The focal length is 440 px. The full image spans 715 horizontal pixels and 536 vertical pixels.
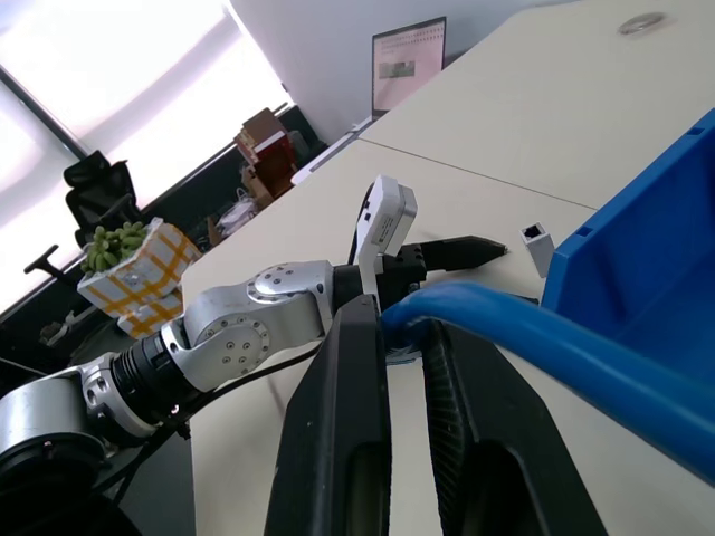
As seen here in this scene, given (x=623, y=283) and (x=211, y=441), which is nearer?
(x=623, y=283)

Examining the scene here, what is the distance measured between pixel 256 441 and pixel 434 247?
206mm

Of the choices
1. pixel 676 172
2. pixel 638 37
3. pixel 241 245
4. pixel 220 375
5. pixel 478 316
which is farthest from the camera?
pixel 241 245

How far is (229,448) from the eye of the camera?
35.3cm

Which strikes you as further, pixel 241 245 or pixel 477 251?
pixel 241 245

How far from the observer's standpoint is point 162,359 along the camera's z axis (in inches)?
11.54

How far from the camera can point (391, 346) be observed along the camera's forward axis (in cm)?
8.9

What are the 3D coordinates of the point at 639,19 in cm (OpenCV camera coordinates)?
(33.8, -29.3, 51.4)

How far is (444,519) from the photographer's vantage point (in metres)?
0.07

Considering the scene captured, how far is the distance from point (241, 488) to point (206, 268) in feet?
1.43

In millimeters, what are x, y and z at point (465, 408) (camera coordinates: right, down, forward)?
(16, 20, 64)

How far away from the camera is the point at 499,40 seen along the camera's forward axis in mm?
704

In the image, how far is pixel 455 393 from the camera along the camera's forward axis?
0.218 ft

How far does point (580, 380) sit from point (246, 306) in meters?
0.26

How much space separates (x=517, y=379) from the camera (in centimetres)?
6.9

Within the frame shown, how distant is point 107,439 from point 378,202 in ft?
0.79

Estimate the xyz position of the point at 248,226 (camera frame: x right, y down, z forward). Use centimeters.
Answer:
(-16.8, -6.8, 71.9)

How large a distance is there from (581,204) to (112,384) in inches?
14.53

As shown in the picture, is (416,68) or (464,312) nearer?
(464,312)

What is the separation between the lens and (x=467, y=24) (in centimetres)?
92.7

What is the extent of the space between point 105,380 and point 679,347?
0.34m

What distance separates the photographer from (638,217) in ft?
0.68

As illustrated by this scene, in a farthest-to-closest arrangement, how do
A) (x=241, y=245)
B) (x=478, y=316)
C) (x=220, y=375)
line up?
(x=241, y=245)
(x=220, y=375)
(x=478, y=316)
